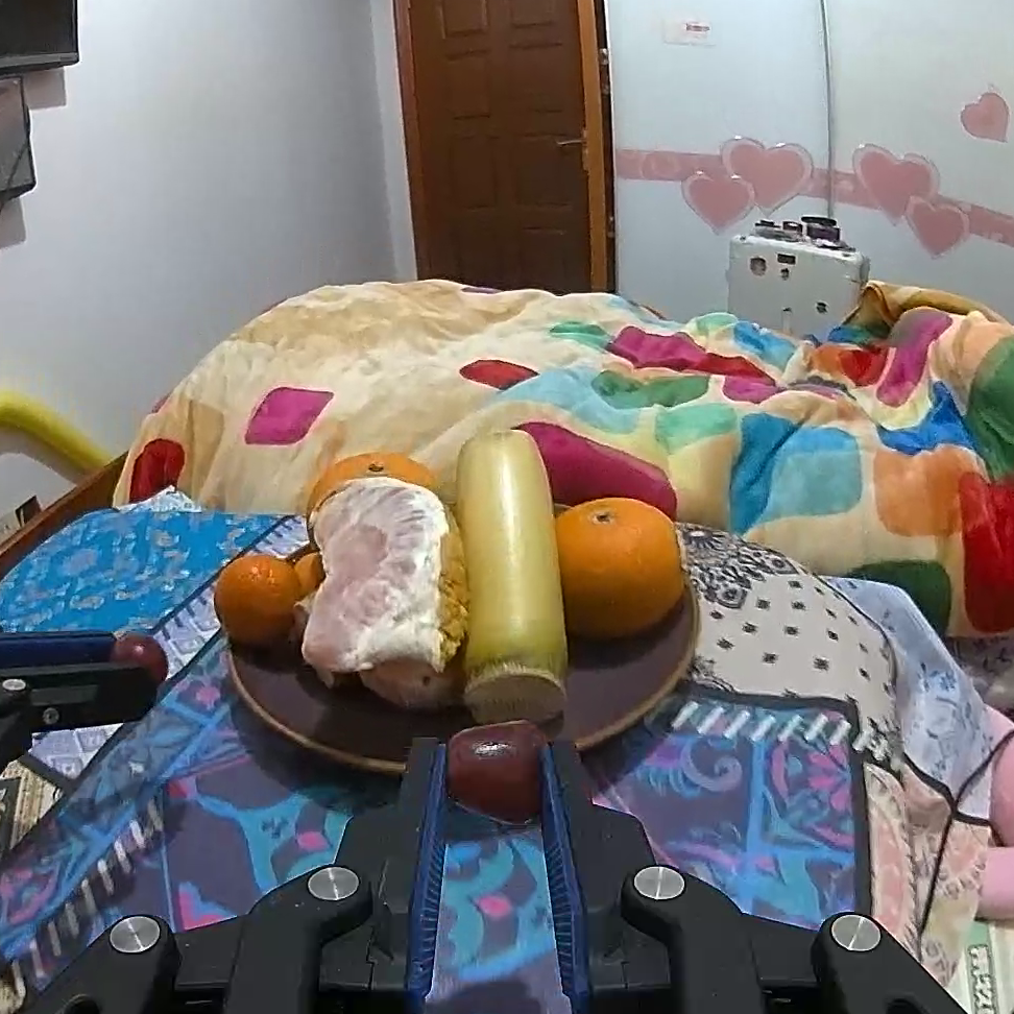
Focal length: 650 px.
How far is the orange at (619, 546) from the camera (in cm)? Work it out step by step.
Actual span ~ 5.5 cm
Opposite edges: (614, 497), (628, 635)
Apparent span = sqrt((628 - 614)**2 + (635 - 497)**2) = 139 px
Distance = focal length * actual span / apparent span = 650 * 5.5 / 139 = 25.7 cm
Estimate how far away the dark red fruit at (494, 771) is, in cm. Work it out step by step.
Actual span ~ 1.8 cm
Opposite edges: (492, 816), (497, 724)
Apparent span = sqrt((497 - 492)**2 + (816 - 724)**2) = 92 px
Distance = focal length * actual span / apparent span = 650 * 1.8 / 92 = 12.7 cm
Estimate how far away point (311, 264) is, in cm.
203.5
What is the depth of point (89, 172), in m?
1.066
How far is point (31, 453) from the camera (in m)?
1.155
